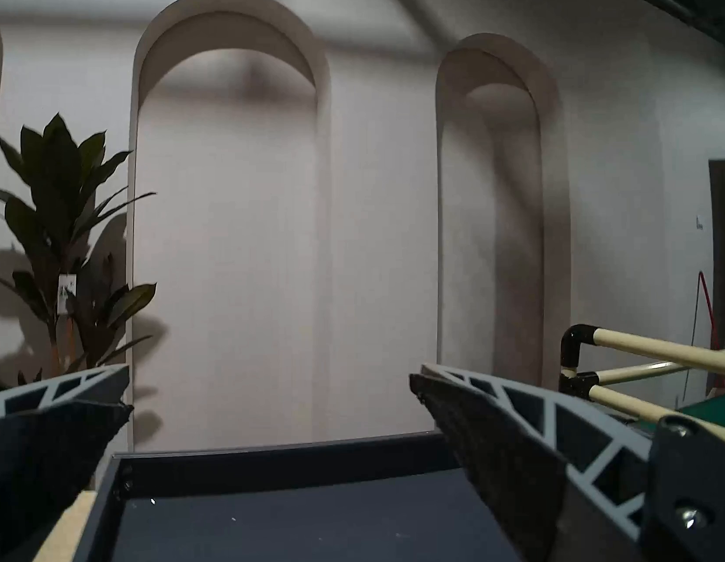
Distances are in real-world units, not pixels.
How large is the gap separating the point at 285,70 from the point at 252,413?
5.310 feet

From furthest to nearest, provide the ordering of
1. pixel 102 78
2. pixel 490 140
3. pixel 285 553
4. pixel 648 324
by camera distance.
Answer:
pixel 648 324, pixel 490 140, pixel 102 78, pixel 285 553

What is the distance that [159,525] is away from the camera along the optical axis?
41.1 centimetres

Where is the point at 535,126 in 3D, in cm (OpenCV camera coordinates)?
(107.7, -93.1, 262.6)

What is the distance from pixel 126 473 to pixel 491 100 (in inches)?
102.65

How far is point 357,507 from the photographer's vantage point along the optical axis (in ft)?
1.62

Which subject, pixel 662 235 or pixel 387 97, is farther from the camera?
pixel 662 235

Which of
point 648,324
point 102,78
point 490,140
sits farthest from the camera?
point 648,324

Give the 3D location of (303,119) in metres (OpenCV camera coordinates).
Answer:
(-0.260, -0.765, 1.949)

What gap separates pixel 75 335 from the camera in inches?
52.15

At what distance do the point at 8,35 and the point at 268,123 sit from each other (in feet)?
3.77

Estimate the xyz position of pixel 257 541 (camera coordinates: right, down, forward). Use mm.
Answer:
(-100, 267, 413)

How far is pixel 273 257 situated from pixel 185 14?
3.832ft

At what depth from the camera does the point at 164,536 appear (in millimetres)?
397

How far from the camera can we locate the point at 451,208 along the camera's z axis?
92.70 inches

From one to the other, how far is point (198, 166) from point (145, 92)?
0.40 m

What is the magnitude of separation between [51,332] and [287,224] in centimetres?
107.6

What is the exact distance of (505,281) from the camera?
2.53 meters

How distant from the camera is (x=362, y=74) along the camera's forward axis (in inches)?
73.23

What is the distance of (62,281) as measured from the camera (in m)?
1.21

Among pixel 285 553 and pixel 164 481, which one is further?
pixel 164 481

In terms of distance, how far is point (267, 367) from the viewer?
191.8cm

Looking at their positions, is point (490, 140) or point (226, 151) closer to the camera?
point (226, 151)
